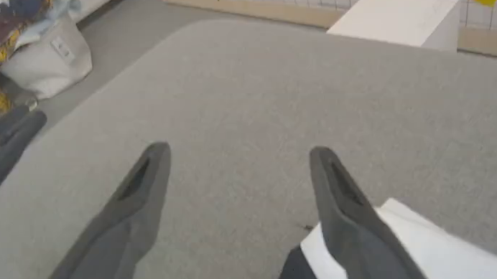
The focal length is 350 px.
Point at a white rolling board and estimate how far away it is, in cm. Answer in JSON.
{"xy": [396, 16], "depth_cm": 78.5}
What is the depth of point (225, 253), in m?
0.264
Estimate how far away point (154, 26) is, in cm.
164.3
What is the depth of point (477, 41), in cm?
79.3
